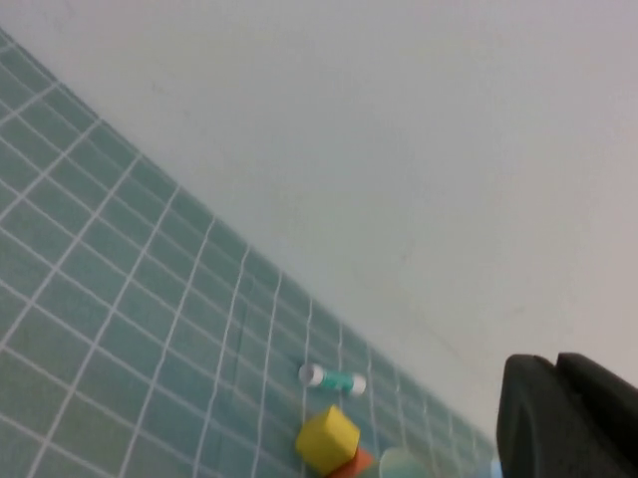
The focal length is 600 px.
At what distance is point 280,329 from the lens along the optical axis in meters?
0.58

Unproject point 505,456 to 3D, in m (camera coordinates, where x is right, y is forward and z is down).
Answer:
(0.034, 0.111, 0.038)

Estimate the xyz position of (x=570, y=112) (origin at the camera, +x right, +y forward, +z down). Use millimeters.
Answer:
(229, 561, -123)

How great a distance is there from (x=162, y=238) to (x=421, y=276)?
282 mm

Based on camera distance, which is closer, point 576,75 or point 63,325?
point 63,325

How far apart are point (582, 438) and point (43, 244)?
1.301 feet

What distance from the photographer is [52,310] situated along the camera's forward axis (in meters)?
0.38

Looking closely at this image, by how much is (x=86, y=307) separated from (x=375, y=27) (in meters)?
0.33

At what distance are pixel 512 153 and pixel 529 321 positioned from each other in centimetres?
21.0

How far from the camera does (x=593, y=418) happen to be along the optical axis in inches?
3.58

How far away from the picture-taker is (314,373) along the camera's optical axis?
0.54 m

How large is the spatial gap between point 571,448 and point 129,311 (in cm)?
39.3

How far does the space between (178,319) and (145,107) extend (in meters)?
0.21

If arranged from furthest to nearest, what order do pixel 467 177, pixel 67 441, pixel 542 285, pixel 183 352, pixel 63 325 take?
pixel 542 285, pixel 467 177, pixel 183 352, pixel 63 325, pixel 67 441

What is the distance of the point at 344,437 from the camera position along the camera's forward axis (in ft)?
1.56

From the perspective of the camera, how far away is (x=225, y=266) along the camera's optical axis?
1.880ft

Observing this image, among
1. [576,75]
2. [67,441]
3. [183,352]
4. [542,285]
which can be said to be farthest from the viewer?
[542,285]

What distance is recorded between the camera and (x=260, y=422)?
467mm

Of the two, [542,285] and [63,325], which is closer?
[63,325]

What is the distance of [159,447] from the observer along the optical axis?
380 mm

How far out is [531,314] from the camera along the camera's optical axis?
2.243ft

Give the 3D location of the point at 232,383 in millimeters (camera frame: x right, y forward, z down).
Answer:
(-69, 472, 108)

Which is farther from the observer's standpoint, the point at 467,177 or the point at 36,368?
the point at 467,177
